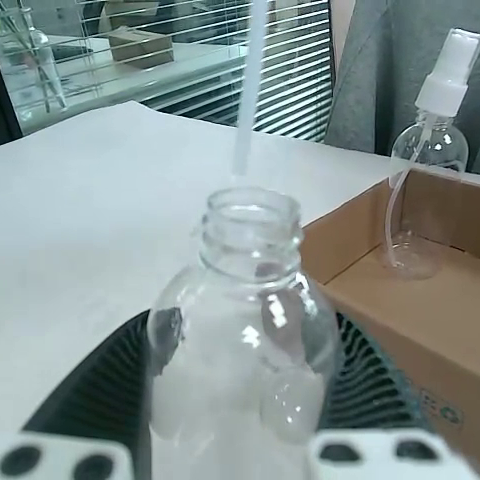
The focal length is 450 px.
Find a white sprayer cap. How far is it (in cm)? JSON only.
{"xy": [444, 87], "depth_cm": 24.9}
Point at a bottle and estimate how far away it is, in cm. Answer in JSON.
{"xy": [431, 147], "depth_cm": 27.3}
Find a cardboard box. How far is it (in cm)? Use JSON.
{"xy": [469, 332], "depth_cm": 27.8}
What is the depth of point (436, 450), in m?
0.08
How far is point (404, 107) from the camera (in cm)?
53.0
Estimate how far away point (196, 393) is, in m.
0.11
